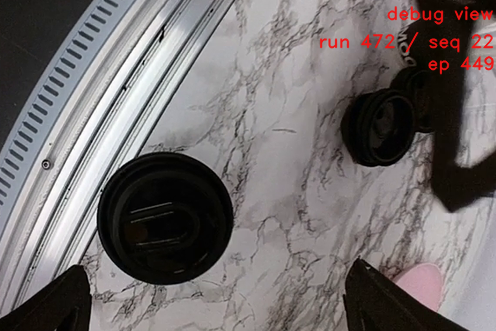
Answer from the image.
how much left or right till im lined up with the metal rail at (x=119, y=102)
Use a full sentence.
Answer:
To line the gripper up with the metal rail at (x=119, y=102), it needs to move 95 millimetres to the left.
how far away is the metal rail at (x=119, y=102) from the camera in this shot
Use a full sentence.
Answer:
The distance between the lens and the metal rail at (x=119, y=102) is 283 millimetres.
